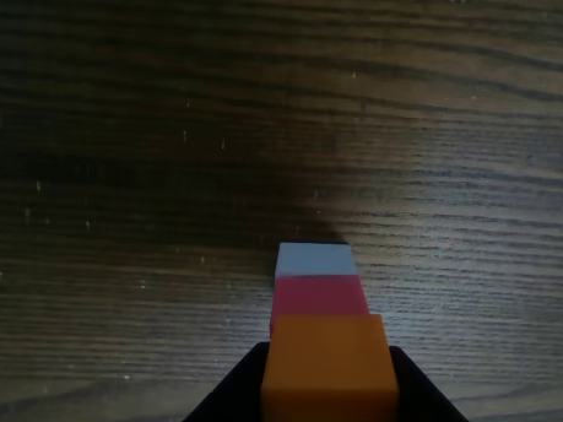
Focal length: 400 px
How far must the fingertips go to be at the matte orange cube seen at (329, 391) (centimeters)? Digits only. 2.4
